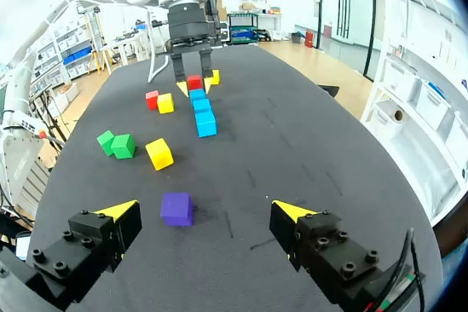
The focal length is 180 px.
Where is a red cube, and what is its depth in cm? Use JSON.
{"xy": [152, 95], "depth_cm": 38.1}
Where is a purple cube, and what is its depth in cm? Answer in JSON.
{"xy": [176, 208], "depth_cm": 18.0}
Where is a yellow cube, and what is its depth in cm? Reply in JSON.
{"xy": [158, 150], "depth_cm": 24.8}
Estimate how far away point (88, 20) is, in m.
2.721
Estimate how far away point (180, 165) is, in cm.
26.5
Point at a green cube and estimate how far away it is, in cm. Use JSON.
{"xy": [124, 146], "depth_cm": 26.4}
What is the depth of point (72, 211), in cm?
20.3
